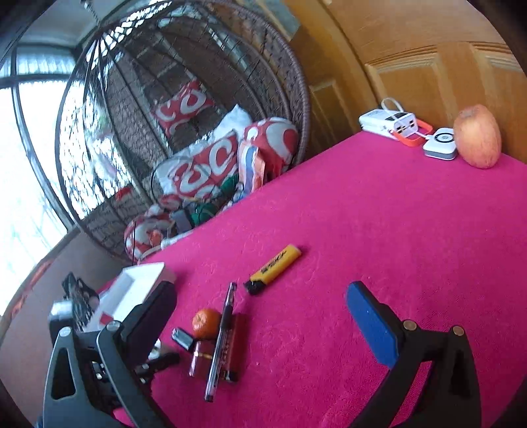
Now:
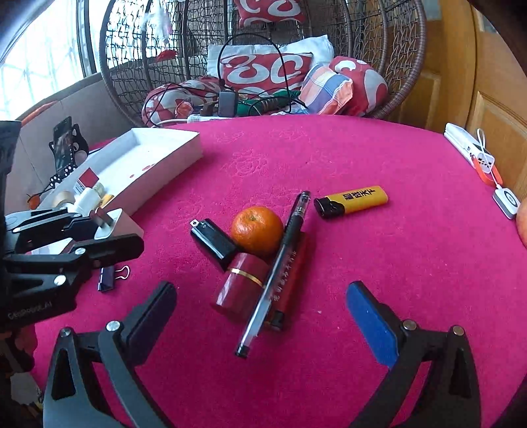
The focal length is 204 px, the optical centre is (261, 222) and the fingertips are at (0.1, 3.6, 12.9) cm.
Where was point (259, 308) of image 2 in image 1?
[211, 372]
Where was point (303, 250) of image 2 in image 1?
[237, 325]
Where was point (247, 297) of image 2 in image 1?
[207, 367]
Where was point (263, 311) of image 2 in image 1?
[214, 373]
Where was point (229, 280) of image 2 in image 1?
[193, 360]
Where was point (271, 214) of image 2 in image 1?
[210, 312]
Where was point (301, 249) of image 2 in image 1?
[235, 326]
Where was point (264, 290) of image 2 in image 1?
[212, 360]
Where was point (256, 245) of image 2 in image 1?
[205, 335]
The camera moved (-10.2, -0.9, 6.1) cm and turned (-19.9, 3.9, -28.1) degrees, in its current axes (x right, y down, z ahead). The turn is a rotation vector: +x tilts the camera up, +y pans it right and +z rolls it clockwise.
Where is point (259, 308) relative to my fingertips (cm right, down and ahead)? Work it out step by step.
In image 1: (211, 372)
Lens distortion: too large to triangulate
Estimated depth ≈ 11.5 cm
Right of the camera ≈ -0.2 cm
Down from the camera ≈ 5.2 cm
Offset = (right, down, depth) − fingertips = (-0.2, 5.2, 11.5) − (0.1, 3.6, 12.9) = (-0.3, 1.6, -1.4) cm
Between the fingers? maybe
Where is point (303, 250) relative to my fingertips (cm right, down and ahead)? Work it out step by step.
In image 1: (237, 325)
Lens distortion: too large to triangulate
Estimated depth ≈ 15.0 cm
Right of the camera = (x − centre x) × depth ÷ focal length = (303 − 261) × 15.0 ÷ 204 = 3.1 cm
Down from the camera = (y − centre y) × depth ÷ focal length = (250 − 222) × 15.0 ÷ 204 = 2.1 cm
Offset = (right, down, depth) − fingertips = (3.1, 2.1, 15.0) − (0.1, 3.6, 12.9) = (3.0, -1.5, 2.1) cm
Between the fingers? no
